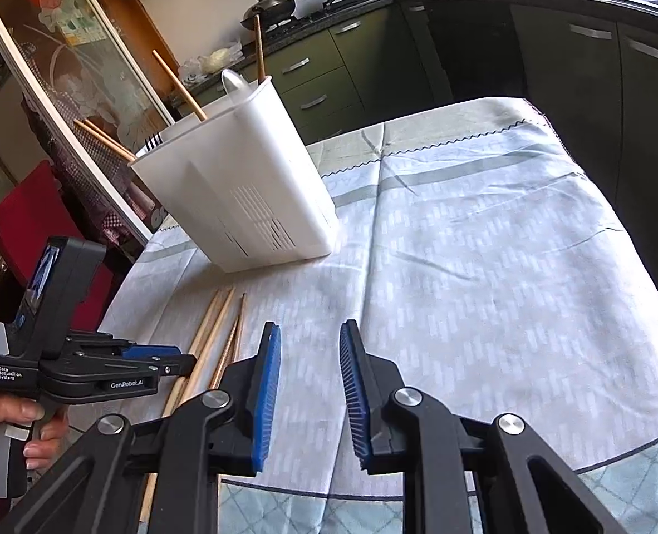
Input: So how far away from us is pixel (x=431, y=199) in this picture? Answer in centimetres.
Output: About 30.5 cm
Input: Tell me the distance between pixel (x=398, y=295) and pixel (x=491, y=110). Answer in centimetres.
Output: About 29.6 cm
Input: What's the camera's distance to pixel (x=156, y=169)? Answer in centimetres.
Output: About 25.5 cm
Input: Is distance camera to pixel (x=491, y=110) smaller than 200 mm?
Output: No
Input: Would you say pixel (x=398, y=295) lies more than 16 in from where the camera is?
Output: No
